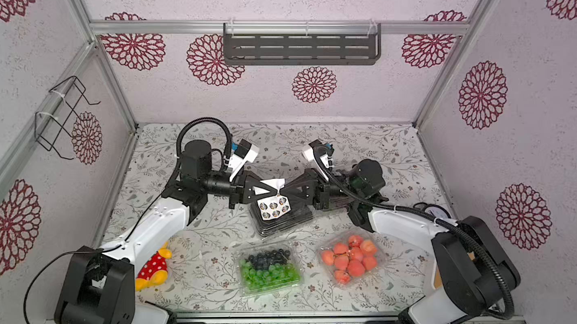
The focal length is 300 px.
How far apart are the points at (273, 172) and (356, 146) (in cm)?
34.4
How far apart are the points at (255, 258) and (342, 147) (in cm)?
55.3
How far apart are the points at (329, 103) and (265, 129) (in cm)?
28.0
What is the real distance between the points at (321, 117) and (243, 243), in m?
0.631
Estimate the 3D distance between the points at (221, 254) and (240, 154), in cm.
39.7
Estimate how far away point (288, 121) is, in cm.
127.5
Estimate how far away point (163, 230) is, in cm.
54.0
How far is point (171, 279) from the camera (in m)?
0.852
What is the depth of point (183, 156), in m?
0.624
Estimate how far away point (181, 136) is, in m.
0.606
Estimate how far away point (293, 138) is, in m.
1.199
